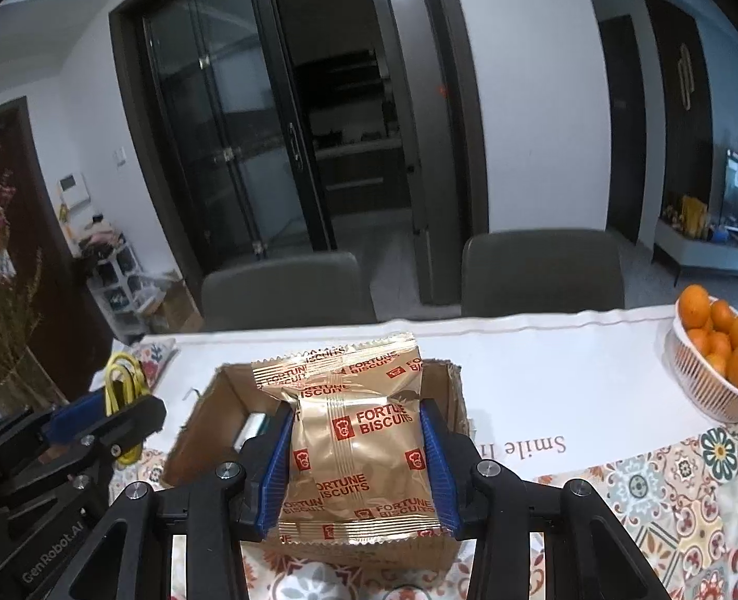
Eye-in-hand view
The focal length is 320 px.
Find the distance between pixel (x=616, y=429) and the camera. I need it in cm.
29.4 centimeters

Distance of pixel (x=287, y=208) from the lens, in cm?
144.9 centimeters

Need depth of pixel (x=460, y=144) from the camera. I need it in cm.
118.3 centimeters

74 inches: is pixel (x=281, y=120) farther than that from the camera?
no

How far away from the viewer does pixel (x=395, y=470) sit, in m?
0.089 meters

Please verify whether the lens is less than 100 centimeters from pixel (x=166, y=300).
no

